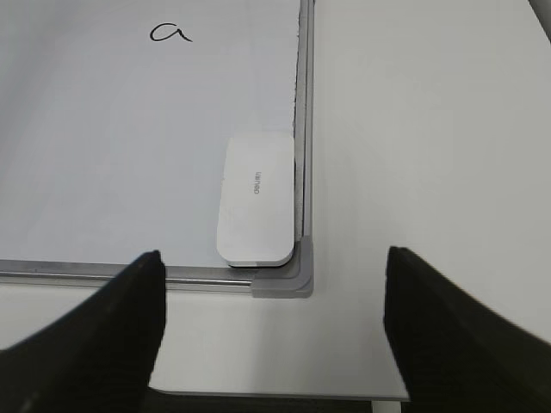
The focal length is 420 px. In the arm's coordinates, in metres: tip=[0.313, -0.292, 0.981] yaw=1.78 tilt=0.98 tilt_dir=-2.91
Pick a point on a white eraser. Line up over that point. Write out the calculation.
White eraser: at (255, 234)
Where the gripper would land: (279, 385)
Offset right in the image: about -0.016 m
Offset up in the image: about 0.104 m
Image right, in the arm's axes = (cos(yaw), sin(yaw)) = (cos(1.78), sin(1.78)) = (-0.208, 0.978)
Image up, in the arm's axes = (-sin(yaw), cos(yaw)) = (-0.978, -0.208)
Move = offset right * image right + offset up * image up = -0.016 * (-0.208, 0.978) + 0.104 * (-0.978, -0.208) = (-0.098, -0.037) m
Target = tip + move = (0.313, -0.292) + (-0.098, -0.037) = (0.215, -0.329) m
Length of the move = sqrt((-0.098)^2 + (-0.037)^2) = 0.105 m
Lined up before the move (within 0.02 m)? 0.105 >= 0.02, so no
